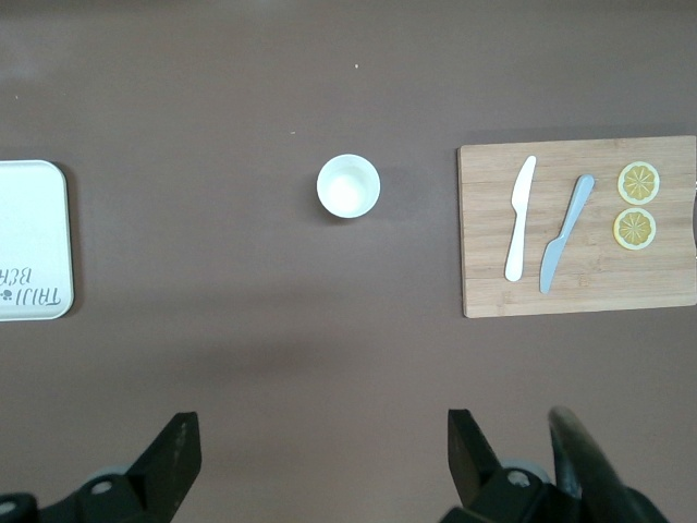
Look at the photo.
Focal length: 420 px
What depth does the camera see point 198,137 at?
23.0 inches, roughly.
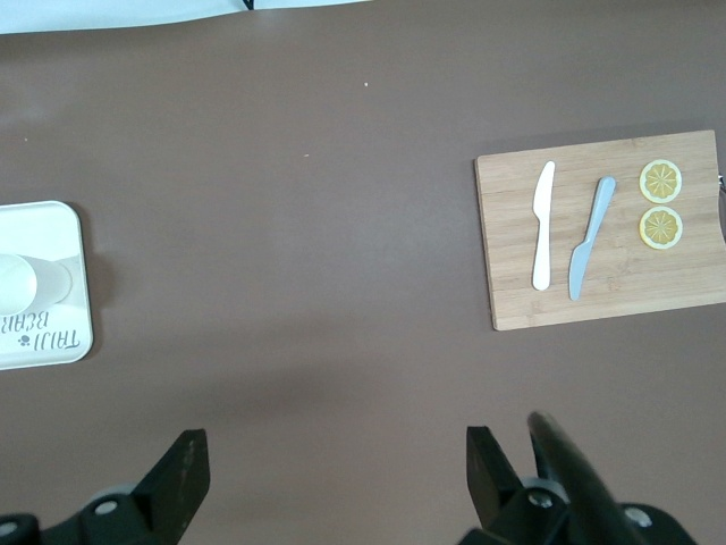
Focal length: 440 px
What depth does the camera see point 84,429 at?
23.7 inches, roughly.
